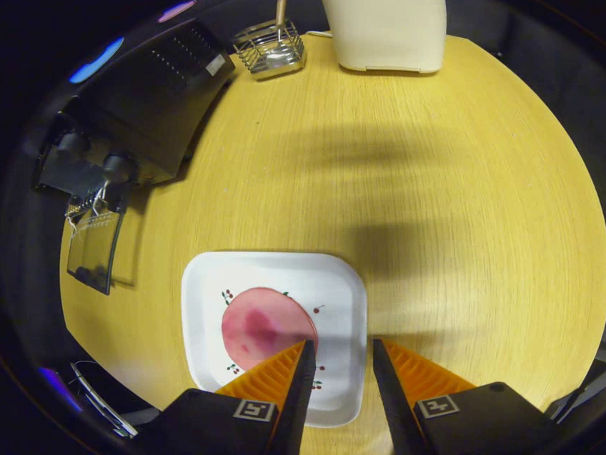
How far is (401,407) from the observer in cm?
5.8

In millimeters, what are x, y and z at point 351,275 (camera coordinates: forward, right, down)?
(157, 33, 38)

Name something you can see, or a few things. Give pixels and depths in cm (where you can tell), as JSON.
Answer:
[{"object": "black toaster oven", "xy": [146, 103]}, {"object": "white square plate", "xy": [339, 283], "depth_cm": 16.1}, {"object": "wire basket", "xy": [271, 47]}, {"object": "cream appliance", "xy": [384, 27]}, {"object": "round wooden table", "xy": [452, 218], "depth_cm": 14.4}]

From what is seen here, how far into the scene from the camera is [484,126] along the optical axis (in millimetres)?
148

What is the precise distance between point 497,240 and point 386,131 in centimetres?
13.8

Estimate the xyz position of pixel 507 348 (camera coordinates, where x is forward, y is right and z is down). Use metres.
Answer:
(0.101, 0.150, 0.103)

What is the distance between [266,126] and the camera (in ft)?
0.75

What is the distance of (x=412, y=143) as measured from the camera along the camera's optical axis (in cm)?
16.9

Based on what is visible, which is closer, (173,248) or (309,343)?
(309,343)

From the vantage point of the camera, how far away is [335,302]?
0.522 ft

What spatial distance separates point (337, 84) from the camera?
217mm

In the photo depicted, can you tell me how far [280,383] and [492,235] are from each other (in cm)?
17.6

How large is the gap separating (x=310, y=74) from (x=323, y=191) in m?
0.20

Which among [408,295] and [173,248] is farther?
[173,248]

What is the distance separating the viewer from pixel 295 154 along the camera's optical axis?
0.673 feet

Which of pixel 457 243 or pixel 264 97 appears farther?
pixel 264 97

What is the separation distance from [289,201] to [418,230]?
105 millimetres

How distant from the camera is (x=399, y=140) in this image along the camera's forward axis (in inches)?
6.86
